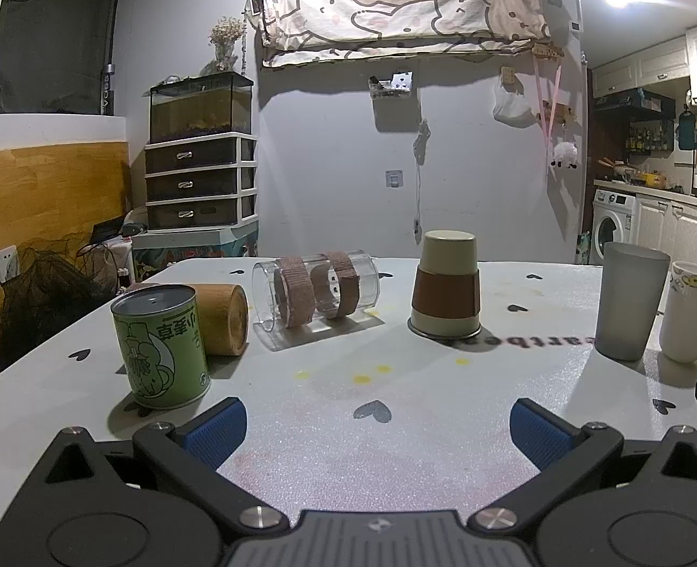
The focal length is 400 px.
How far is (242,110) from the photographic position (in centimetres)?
116.6

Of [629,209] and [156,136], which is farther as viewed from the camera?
[629,209]

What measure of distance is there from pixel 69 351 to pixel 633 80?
3.383 m

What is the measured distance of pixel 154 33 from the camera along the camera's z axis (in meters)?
1.201

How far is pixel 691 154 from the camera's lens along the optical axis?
1978mm

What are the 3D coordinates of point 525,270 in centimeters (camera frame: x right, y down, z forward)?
(31.4, -2.6, 66.2)

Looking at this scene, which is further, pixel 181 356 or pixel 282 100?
pixel 282 100

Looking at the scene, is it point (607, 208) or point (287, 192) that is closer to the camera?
point (287, 192)

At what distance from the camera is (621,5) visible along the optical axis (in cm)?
142.2

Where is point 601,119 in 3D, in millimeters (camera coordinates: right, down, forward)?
(2197, -1502, 2801)

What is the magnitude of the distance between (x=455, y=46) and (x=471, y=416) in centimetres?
120.6

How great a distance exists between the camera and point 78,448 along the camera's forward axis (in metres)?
0.075

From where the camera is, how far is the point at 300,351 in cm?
39.1

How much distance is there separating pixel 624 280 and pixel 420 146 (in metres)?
1.020

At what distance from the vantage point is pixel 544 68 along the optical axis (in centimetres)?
107.2

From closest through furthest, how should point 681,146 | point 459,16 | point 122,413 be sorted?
point 122,413 < point 459,16 < point 681,146

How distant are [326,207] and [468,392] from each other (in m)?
1.093

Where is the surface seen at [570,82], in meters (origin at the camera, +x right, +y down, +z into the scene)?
(0.734, -0.697, 1.078)

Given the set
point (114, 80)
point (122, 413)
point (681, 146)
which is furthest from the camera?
point (681, 146)

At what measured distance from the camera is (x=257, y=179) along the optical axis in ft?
4.363

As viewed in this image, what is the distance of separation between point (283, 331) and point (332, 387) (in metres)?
0.132

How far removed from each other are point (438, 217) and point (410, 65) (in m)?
0.523

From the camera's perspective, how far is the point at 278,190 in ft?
4.374
